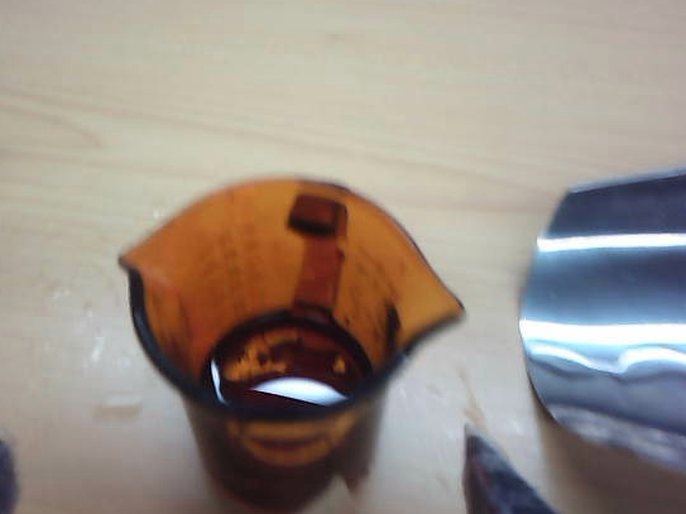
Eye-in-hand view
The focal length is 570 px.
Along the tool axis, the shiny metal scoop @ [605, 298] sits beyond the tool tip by 75mm.
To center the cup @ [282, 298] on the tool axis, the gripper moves 5mm to the right and 22mm down.
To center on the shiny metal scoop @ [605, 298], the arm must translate right.
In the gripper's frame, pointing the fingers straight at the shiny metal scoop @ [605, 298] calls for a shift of 101mm to the right and 27mm down.
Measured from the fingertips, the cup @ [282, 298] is 70mm away.
